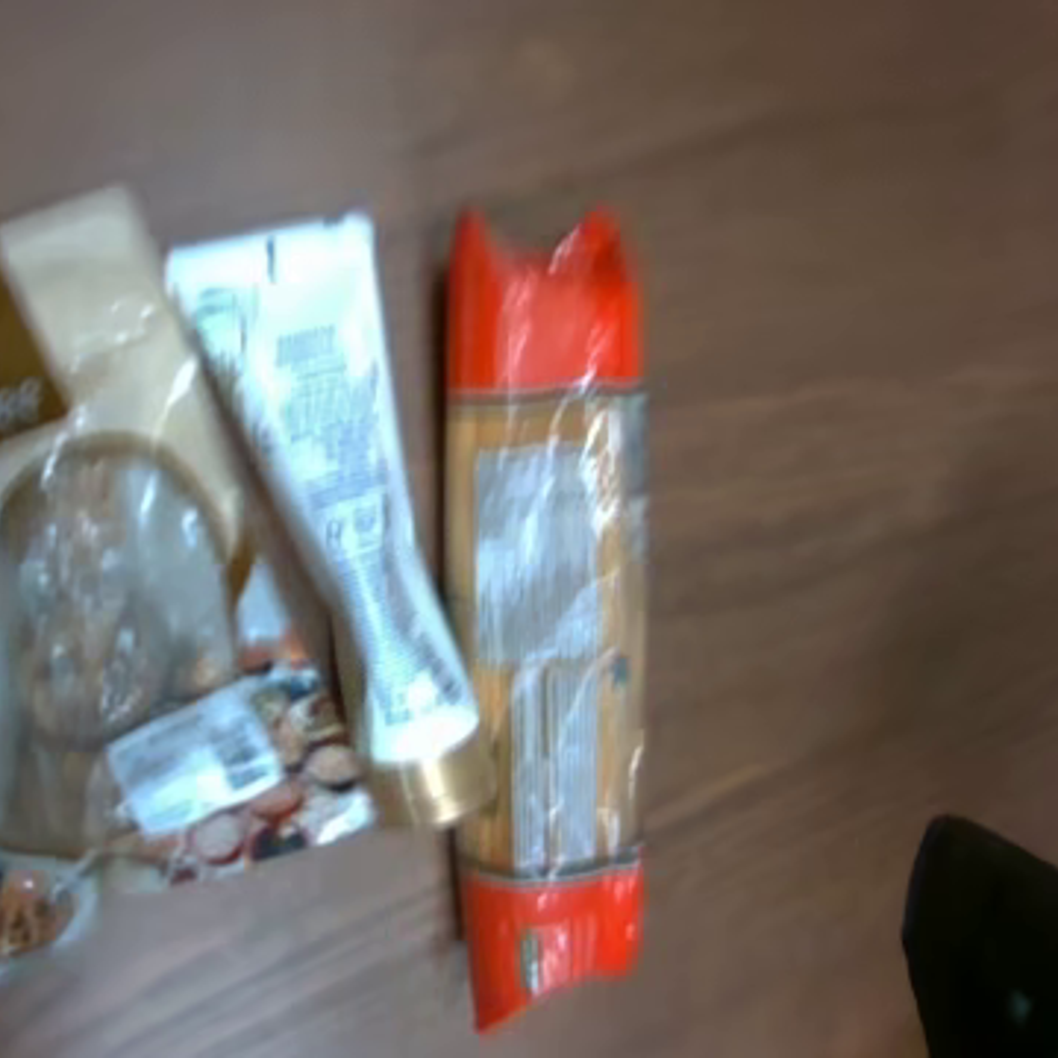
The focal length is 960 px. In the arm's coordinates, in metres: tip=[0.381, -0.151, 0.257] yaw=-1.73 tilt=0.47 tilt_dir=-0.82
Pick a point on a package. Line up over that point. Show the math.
Package: pixel (545, 442)
Going straight down, the gripper lands at: (169, 567)
Offset right in the image: about 0.130 m
Offset up in the image: about 0.044 m
Image right, in the arm's axes = (cos(yaw), sin(yaw)) = (cos(-1.73), sin(-1.73)) = (-0.159, -0.987)
Image up, in the arm's axes = (-sin(yaw), cos(yaw)) = (0.987, -0.159)
Move = offset right * image right + offset up * image up = 0.130 * (-0.159, -0.987) + 0.044 * (0.987, -0.159) = (0.023, -0.135) m
New position = tip + move = (0.381, -0.151) + (0.023, -0.135) = (0.404, -0.286) m
Distance to move = sqrt(0.023^2 + (-0.135)^2) = 0.137 m
Lined up already (within 0.02 m)? 0.137 >= 0.02, so no
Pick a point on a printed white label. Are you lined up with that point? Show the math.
Printed white label: pixel (192, 762)
Going straight down, the gripper lands at: (169, 567)
Offset right in the image: about 0.006 m
Offset up in the image: about -0.067 m
Image right, in the arm's axes = (cos(yaw), sin(yaw)) = (cos(-1.73), sin(-1.73)) = (-0.159, -0.987)
Image up, in the arm's axes = (-sin(yaw), cos(yaw)) = (0.987, -0.159)
Move = offset right * image right + offset up * image up = 0.006 * (-0.159, -0.987) + (-0.067) * (0.987, -0.159) = (-0.067, 0.005) m
New position = tip + move = (0.381, -0.151) + (-0.067, 0.005) = (0.314, -0.146) m
Distance to move = sqrt((-0.067)^2 + 0.005^2) = 0.067 m
Lined up (within 0.02 m)? 0.067 >= 0.02, so no
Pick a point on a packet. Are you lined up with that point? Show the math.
Packet: pixel (277, 289)
Going straight down, the gripper lands at: (169, 567)
Offset right in the image: about 0.036 m
Offset up in the image: about 0.095 m
Image right, in the arm's axes = (cos(yaw), sin(yaw)) = (cos(-1.73), sin(-1.73)) = (-0.159, -0.987)
Image up, in the arm's axes = (-sin(yaw), cos(yaw)) = (0.987, -0.159)
Move = offset right * image right + offset up * image up = 0.036 * (-0.159, -0.987) + 0.095 * (0.987, -0.159) = (0.088, -0.051) m
New position = tip + move = (0.381, -0.151) + (0.088, -0.051) = (0.469, -0.202) m
Distance to move = sqrt(0.088^2 + (-0.051)^2) = 0.102 m
Lined up (within 0.02 m)? 0.102 >= 0.02, so no
